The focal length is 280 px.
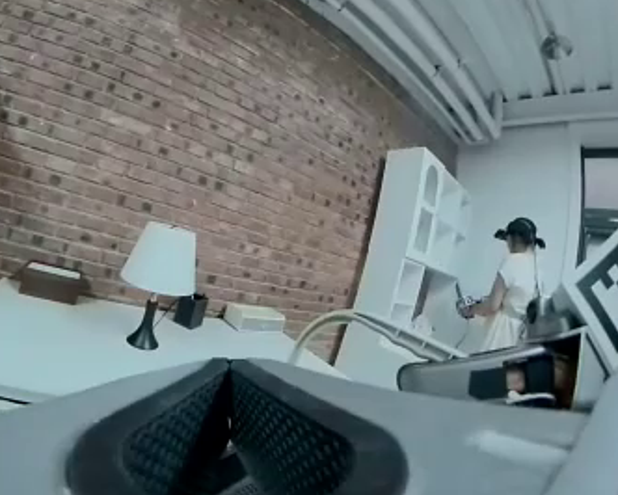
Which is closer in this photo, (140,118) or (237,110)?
(140,118)

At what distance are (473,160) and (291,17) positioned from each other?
226.0 centimetres

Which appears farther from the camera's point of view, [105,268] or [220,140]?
[220,140]

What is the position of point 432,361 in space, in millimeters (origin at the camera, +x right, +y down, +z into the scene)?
(95, 85, 208)

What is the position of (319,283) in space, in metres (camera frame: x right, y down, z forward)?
(0.062, 0.210, 1.662)

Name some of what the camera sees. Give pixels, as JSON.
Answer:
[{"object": "curved handle", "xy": [337, 317]}]

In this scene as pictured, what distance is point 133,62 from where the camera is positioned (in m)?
0.812

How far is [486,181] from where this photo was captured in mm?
2593

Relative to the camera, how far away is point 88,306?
777mm

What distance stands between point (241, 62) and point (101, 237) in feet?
3.321

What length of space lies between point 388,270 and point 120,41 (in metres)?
1.757

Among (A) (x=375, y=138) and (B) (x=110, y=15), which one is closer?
(B) (x=110, y=15)

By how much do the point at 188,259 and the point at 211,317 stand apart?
1.895ft

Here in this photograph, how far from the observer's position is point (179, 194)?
104.2 centimetres

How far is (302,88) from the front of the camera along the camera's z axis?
1.388m

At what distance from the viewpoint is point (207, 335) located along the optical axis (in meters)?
0.983

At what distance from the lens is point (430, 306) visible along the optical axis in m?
2.478

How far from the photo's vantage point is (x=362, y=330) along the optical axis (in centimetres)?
171.3
